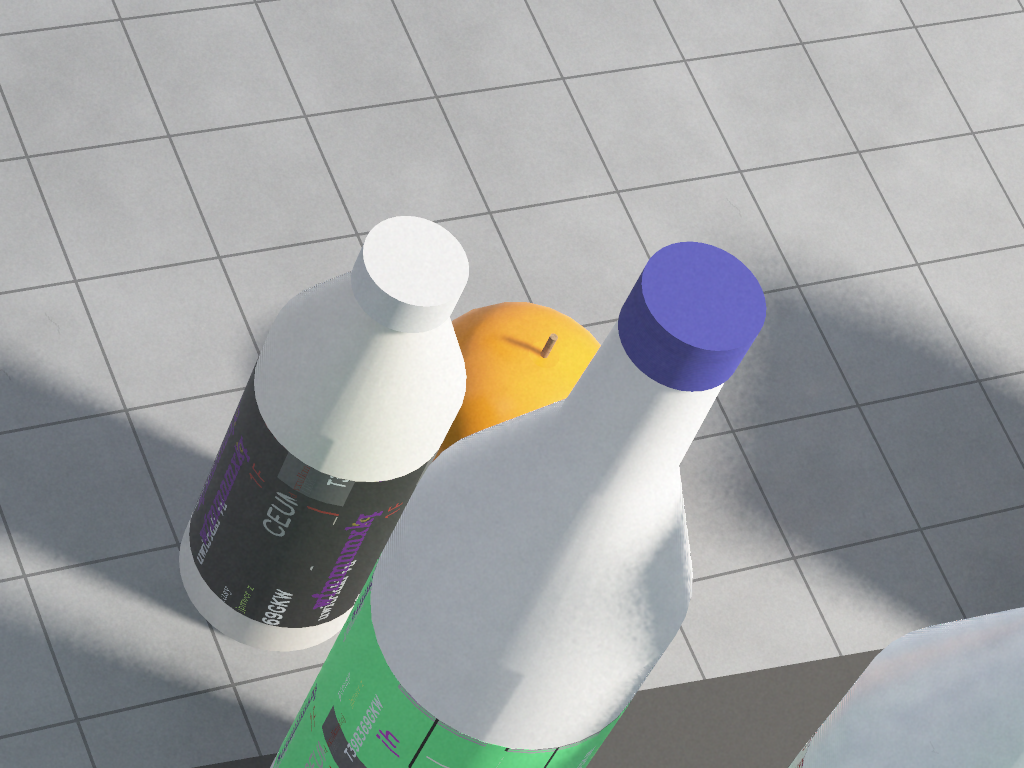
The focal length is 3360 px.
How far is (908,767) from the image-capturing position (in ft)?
2.73

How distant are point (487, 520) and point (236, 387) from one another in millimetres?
275

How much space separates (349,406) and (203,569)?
110mm

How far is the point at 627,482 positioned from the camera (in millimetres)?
797

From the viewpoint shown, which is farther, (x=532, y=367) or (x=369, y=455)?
(x=532, y=367)

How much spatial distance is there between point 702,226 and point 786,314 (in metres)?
0.04

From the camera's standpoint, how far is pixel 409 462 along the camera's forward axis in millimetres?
951

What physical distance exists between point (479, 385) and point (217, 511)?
3.73 inches

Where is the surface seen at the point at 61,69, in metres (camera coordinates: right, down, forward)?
(-0.152, -0.106, 1.131)

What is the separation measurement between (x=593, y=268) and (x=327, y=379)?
23.8 cm

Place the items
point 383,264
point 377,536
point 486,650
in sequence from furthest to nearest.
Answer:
point 377,536
point 383,264
point 486,650

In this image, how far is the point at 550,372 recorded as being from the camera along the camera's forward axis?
104.1 cm

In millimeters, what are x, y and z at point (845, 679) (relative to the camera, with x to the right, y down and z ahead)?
(108, 96, 1088)

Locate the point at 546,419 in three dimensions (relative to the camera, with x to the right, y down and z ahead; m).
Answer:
(0.008, 0.009, 0.814)

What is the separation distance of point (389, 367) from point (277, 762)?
0.397ft

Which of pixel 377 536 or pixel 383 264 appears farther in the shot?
pixel 377 536

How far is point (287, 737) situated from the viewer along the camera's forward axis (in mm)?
952

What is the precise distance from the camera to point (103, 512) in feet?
3.41

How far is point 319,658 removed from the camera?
103.4 centimetres

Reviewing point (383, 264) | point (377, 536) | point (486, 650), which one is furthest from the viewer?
point (377, 536)

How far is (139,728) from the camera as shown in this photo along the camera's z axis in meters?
1.00

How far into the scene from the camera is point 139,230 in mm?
1103

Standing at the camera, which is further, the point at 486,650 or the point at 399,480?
the point at 399,480
